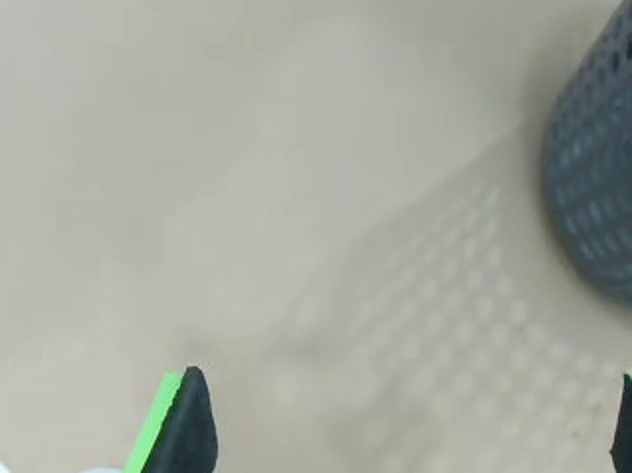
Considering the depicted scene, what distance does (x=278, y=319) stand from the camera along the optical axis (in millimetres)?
447

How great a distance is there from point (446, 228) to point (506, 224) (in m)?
0.042

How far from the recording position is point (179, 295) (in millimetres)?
443

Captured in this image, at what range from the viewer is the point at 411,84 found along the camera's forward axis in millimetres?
484

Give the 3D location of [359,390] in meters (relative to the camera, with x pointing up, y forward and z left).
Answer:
(-0.097, 0.444, -0.026)

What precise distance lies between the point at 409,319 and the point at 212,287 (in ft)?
0.413

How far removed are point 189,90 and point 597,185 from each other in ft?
0.876

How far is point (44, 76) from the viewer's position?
45.8 cm

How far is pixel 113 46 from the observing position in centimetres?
46.7

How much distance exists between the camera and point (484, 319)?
0.460 meters

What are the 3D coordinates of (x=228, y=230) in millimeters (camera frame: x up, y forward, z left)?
(3, 453, 56)

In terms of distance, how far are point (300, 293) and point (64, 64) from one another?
0.729ft

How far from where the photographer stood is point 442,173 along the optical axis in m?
0.475

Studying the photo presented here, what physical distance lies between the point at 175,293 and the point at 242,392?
7.4 cm

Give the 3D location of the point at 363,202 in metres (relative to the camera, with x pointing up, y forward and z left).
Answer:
(0.022, 0.466, -0.031)

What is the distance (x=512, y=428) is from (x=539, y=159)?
188mm

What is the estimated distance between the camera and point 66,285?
0.436 metres

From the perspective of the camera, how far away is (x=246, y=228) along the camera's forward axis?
0.455 meters
